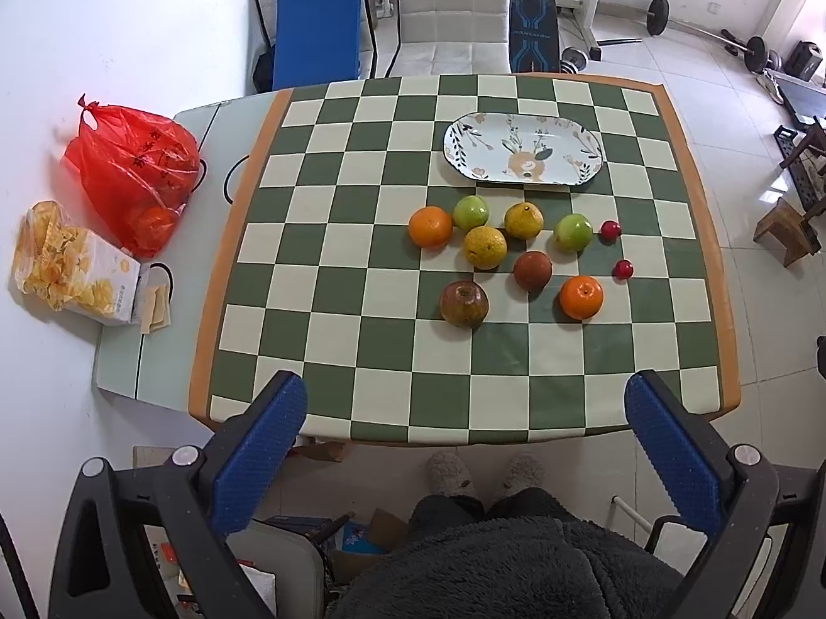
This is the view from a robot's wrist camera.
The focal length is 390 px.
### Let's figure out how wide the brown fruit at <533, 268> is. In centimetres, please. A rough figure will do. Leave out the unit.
5

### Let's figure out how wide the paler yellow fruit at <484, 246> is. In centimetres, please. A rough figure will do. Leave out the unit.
6

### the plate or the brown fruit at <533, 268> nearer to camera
brown fruit

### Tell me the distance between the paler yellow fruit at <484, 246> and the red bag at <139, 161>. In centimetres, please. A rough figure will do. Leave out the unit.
60

